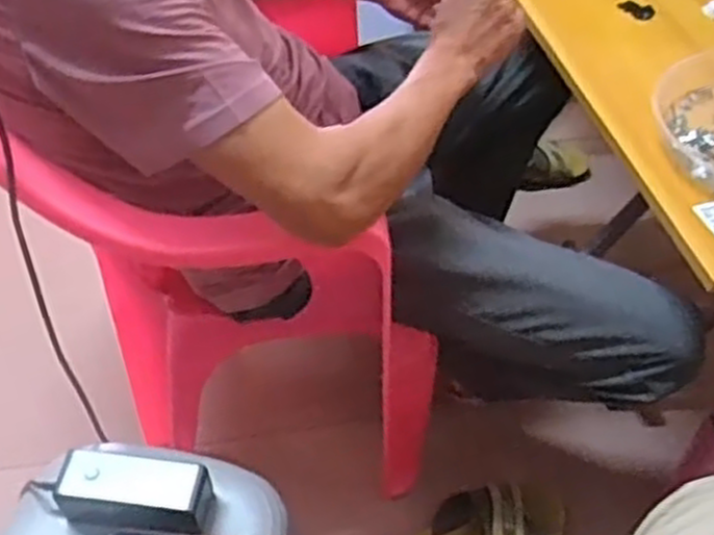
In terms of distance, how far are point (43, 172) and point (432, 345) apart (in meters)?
0.458

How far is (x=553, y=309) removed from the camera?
0.809m

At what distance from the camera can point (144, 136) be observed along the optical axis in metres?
0.666

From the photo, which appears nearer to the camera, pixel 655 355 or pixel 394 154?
pixel 394 154

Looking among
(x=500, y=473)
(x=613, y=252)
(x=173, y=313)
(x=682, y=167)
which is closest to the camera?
(x=682, y=167)

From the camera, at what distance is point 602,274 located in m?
0.862

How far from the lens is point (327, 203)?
67.5 centimetres

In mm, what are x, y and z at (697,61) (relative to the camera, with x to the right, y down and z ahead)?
(358, -215, 873)

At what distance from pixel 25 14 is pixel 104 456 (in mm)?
382

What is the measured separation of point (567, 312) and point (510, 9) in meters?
0.310

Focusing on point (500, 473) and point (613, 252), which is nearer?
point (500, 473)

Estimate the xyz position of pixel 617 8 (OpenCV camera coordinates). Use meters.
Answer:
(0.321, -0.318, 1.026)

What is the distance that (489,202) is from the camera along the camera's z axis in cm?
127.5

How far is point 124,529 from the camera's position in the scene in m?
0.740

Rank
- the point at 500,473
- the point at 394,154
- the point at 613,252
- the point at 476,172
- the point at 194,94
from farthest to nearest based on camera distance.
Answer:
the point at 613,252, the point at 476,172, the point at 500,473, the point at 394,154, the point at 194,94

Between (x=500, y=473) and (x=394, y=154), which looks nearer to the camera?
(x=394, y=154)

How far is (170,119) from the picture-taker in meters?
0.651

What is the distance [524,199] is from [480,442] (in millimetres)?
740

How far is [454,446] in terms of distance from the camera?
1132 millimetres

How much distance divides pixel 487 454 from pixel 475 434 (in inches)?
1.27

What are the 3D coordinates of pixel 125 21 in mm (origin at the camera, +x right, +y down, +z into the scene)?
(-169, -180, 613)

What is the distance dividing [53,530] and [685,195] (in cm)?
67.2

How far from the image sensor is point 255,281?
0.836 metres
